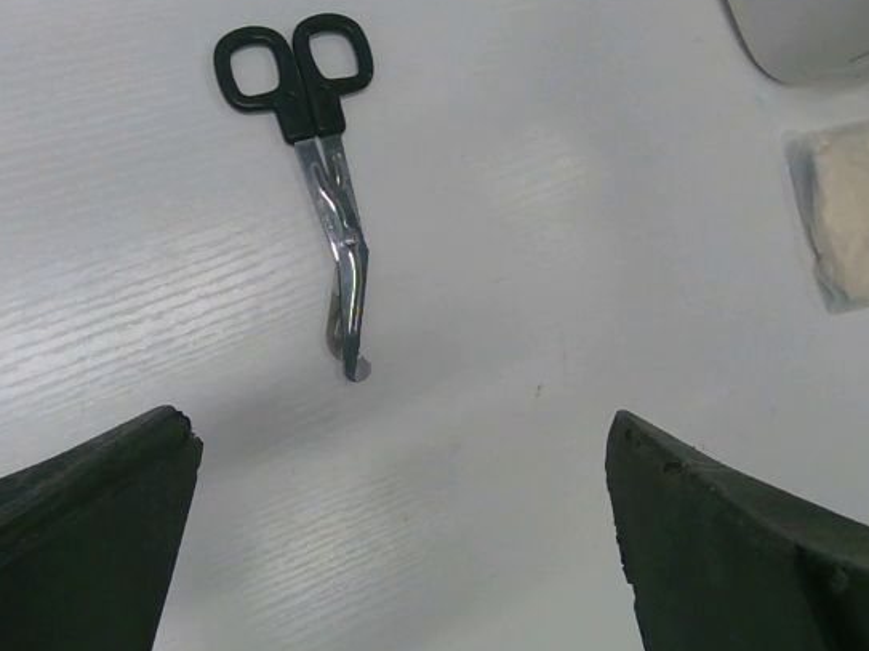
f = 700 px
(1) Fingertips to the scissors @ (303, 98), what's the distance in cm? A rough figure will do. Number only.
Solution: 17
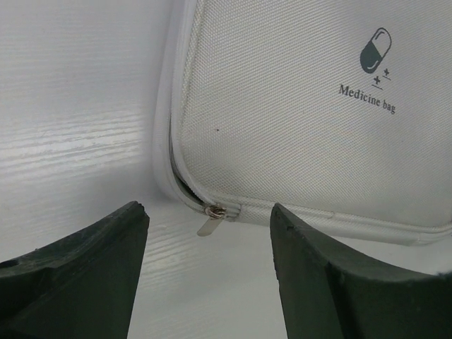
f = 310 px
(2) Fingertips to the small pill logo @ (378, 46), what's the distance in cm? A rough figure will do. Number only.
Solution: 17
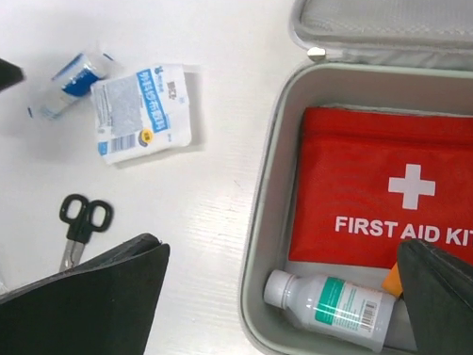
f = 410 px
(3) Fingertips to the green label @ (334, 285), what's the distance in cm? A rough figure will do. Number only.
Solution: 18
